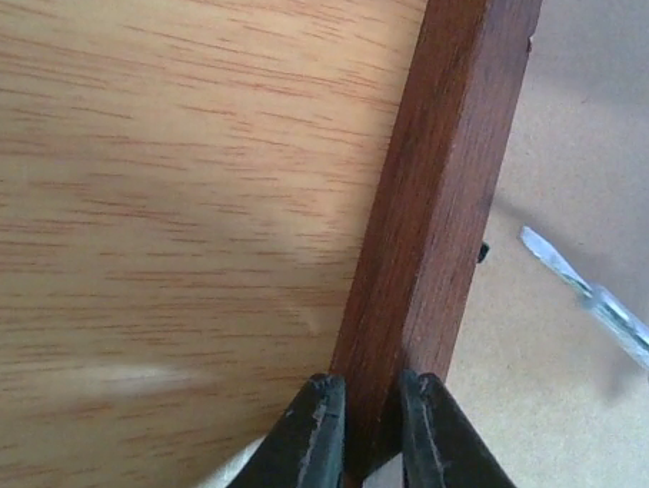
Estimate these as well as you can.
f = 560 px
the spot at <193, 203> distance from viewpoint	0.084 metres
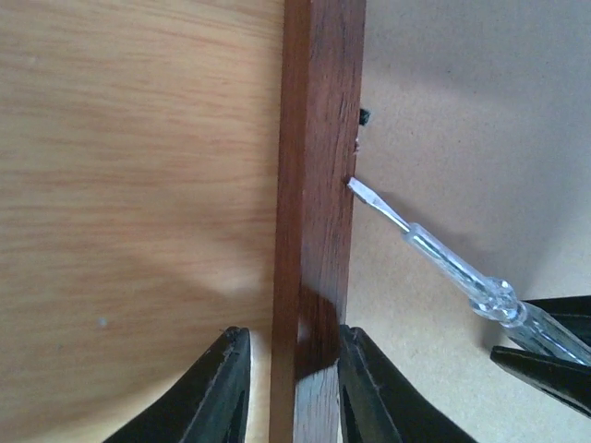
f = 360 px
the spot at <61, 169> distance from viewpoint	0.077 metres
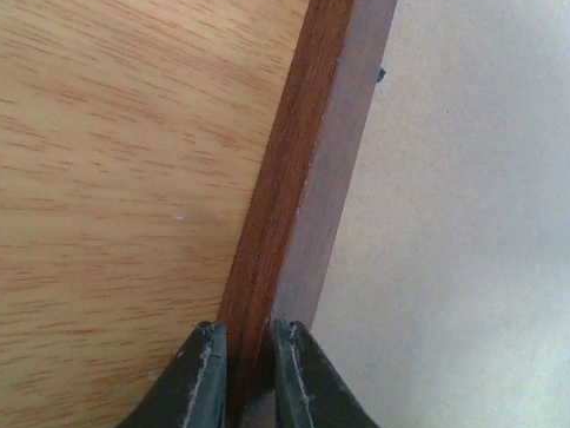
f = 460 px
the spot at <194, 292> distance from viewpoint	0.099 metres
